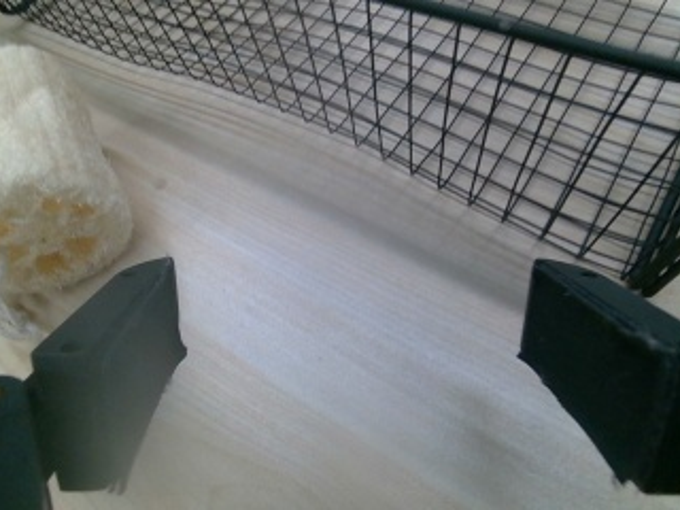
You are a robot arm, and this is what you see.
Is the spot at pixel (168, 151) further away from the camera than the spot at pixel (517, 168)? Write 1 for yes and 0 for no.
1
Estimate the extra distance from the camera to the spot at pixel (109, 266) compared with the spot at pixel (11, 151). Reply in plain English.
Compared with the spot at pixel (11, 151), the spot at pixel (109, 266) is farther from the lens by 44 mm.
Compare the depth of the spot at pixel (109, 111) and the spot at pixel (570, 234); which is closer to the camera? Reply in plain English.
Out of the spot at pixel (109, 111) and the spot at pixel (570, 234), closest to the camera is the spot at pixel (570, 234).
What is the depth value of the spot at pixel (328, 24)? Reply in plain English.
The distance between the lens and the spot at pixel (328, 24) is 234 mm.
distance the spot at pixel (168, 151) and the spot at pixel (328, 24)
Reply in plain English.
The straight-line distance between the spot at pixel (168, 151) and the spot at pixel (328, 24) is 105 mm.
